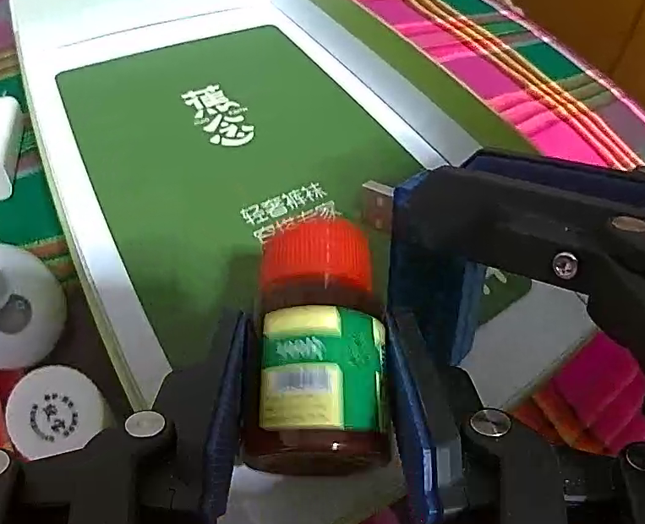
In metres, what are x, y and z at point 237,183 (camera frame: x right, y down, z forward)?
(-0.030, -0.028, 0.184)

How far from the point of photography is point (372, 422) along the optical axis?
0.097 m

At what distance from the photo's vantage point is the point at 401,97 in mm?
213

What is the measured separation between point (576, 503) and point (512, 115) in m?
0.205

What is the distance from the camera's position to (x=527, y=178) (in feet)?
0.369

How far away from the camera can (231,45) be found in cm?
23.6

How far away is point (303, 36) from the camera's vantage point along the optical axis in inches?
9.82

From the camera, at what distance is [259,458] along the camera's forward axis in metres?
0.097

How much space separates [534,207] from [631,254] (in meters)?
0.024

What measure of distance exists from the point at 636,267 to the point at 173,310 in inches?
4.85

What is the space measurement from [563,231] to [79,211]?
149 millimetres

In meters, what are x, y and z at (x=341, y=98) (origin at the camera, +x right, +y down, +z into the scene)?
(0.008, -0.071, 0.221)

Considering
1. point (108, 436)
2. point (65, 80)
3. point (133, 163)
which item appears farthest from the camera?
point (65, 80)

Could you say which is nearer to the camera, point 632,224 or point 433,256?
point 632,224

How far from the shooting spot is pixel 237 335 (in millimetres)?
109

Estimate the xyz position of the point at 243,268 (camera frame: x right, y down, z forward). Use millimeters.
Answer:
(-25, 2, 163)

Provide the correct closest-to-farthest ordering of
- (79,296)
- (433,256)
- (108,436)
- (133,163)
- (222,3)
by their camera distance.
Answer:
(108,436) < (433,256) < (79,296) < (133,163) < (222,3)

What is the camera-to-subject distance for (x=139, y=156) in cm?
18.4

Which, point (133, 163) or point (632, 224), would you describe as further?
point (133, 163)

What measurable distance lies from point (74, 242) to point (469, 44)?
243 millimetres

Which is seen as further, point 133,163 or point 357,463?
point 133,163

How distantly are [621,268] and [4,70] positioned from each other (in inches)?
10.35

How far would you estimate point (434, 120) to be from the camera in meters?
0.201
